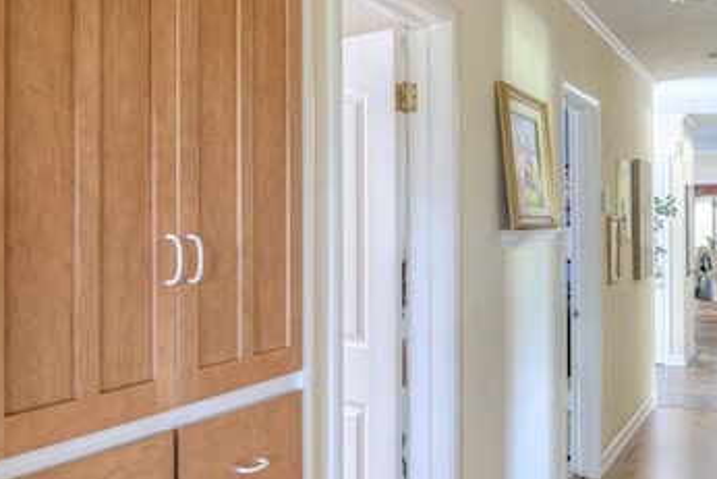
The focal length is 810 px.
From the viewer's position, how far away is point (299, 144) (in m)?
1.71

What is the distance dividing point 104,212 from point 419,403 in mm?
1546

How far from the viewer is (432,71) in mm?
2525

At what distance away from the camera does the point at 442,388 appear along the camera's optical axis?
8.19ft

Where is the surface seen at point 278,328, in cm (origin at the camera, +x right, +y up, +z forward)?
(-16, -18, 162)

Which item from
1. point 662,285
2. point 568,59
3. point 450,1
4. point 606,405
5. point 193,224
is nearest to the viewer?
point 193,224

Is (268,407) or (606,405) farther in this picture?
(606,405)

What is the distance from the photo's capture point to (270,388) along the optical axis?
161 centimetres

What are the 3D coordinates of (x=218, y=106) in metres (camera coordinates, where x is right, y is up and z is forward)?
(-0.25, 0.24, 1.45)

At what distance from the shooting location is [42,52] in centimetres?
110

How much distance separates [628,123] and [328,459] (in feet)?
13.9

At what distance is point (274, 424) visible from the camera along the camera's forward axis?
5.32 ft

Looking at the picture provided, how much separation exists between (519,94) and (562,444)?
5.56ft

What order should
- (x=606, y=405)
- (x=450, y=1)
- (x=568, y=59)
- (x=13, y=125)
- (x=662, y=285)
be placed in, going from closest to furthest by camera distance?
(x=13, y=125) < (x=450, y=1) < (x=568, y=59) < (x=606, y=405) < (x=662, y=285)

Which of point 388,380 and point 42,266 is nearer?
point 42,266

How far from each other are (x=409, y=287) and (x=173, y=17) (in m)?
1.38

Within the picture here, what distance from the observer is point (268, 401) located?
160 centimetres

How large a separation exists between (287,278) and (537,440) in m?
2.15

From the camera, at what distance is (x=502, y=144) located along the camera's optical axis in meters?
2.94

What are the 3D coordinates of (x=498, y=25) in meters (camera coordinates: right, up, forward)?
(0.49, 0.76, 2.98)

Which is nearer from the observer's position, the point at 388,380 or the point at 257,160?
the point at 257,160

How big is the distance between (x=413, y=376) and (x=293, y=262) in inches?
39.0

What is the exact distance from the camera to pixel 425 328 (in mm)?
2510
